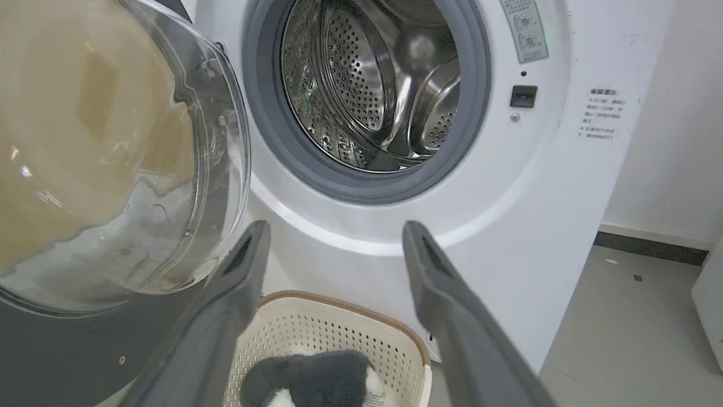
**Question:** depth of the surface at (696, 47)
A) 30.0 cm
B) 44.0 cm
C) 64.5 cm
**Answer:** C

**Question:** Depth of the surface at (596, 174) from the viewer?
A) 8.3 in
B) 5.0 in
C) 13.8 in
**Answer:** C

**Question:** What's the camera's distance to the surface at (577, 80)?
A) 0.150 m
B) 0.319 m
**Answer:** B

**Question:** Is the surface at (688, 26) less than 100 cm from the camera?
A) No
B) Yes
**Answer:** B

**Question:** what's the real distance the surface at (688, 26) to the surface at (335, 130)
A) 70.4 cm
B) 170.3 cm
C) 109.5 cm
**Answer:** A

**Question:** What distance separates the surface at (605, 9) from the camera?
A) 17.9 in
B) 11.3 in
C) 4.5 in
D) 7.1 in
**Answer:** B

